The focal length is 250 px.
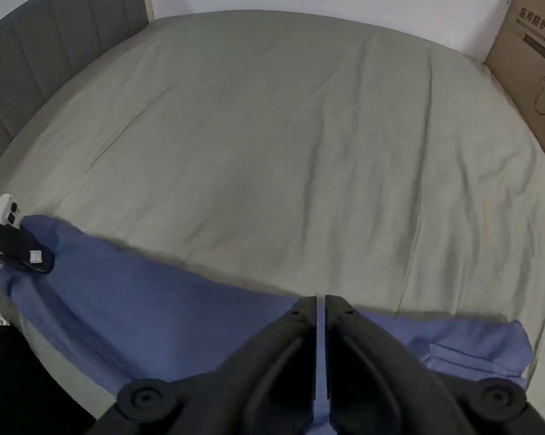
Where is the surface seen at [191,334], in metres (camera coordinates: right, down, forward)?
(-0.080, 0.110, 0.210)

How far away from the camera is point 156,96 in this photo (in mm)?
422

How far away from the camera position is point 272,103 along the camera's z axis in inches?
15.12

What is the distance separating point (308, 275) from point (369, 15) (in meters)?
0.961

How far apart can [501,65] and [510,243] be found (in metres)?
0.811

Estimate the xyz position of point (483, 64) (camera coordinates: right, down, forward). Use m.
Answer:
(0.806, -0.605, 0.576)

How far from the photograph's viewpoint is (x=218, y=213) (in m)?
0.284

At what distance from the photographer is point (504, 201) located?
26.6 cm

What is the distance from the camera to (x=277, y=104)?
0.383m

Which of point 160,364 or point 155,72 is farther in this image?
point 155,72

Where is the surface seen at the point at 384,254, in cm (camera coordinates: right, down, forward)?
(12.0, 4.2, 24.6)

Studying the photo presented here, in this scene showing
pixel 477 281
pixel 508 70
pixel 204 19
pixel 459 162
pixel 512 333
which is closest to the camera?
pixel 512 333

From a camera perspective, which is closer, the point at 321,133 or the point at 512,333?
the point at 512,333

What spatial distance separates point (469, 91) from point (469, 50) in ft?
1.500

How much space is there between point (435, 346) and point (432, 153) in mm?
285

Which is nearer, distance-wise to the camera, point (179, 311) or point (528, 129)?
point (179, 311)

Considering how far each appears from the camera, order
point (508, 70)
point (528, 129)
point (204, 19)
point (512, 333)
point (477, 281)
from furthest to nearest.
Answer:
1. point (204, 19)
2. point (508, 70)
3. point (528, 129)
4. point (477, 281)
5. point (512, 333)

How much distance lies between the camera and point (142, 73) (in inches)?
19.24

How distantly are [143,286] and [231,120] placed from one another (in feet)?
0.877

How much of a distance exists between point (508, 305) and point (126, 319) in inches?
17.25

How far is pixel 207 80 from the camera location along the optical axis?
437 mm

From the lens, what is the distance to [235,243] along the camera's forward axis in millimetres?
264

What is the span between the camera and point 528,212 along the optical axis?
0.251 m
